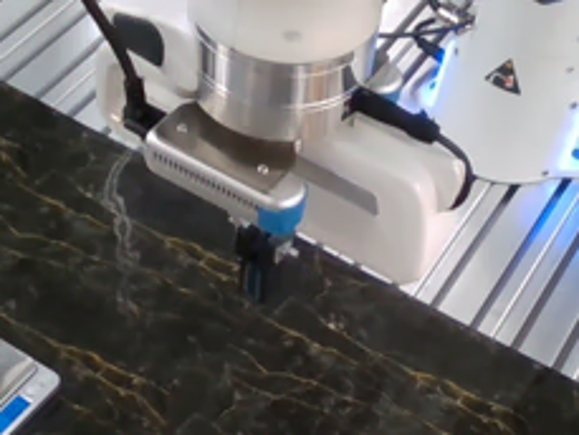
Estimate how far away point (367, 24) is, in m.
0.495
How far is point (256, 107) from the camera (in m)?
0.508
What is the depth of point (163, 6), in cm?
52.0
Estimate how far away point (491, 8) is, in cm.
101.7
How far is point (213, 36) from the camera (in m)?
0.493
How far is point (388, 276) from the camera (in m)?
0.577
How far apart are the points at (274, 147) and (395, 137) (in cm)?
6.0
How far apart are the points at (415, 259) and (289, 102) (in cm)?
10.4
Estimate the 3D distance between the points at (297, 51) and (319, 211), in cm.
10.7
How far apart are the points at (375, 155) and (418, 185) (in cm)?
2.5
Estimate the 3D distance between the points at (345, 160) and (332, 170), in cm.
1.1
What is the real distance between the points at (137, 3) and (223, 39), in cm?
6.5
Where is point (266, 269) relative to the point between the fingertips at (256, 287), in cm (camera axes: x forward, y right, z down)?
-3.3, 0.8, -0.9
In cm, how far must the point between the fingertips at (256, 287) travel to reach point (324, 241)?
10.9
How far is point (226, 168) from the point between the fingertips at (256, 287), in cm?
11.2
